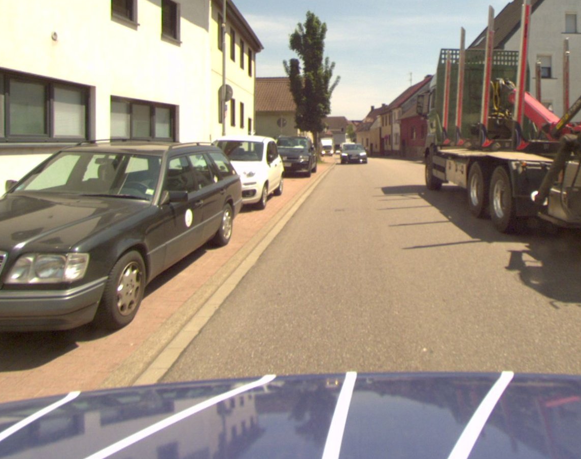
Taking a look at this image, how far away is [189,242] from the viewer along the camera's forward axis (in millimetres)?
5375

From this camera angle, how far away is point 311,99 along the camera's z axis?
94.0 ft

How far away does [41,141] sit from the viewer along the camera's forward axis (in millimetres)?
8020

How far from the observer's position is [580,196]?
4496 mm

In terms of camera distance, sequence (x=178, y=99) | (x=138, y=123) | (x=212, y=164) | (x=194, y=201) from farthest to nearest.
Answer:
1. (x=138, y=123)
2. (x=178, y=99)
3. (x=212, y=164)
4. (x=194, y=201)

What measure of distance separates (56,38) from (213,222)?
14.7 feet

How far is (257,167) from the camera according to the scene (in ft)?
32.6

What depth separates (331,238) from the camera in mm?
7858

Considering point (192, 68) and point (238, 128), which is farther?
point (238, 128)

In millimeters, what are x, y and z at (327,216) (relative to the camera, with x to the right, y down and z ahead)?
(841, -287, 10007)

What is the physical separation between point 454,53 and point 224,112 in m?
8.04

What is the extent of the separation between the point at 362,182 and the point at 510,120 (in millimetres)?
7413

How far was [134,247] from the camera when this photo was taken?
4.21 m

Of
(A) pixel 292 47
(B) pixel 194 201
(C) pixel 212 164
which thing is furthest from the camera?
(A) pixel 292 47

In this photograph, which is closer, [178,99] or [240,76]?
[178,99]

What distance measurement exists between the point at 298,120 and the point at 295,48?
4700mm

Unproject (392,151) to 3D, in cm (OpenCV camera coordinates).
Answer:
(1398, -1041, 6058)

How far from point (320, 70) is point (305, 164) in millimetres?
13878

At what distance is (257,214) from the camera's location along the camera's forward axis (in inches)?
387

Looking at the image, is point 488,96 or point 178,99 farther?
point 178,99

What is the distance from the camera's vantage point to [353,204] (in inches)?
450

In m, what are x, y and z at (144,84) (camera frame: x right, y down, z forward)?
(-3.56, -3.60, 11.54)

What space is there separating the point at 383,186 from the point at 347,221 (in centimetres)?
615
